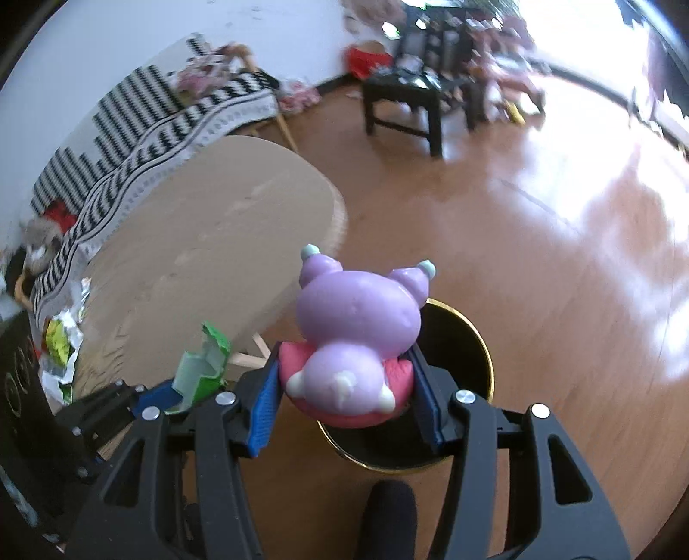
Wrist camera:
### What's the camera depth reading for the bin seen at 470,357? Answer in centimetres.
Seen from the camera, the bin seen at 470,357 lies at a depth of 33.7 centimeters.

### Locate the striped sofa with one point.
163,112

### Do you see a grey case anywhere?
No.

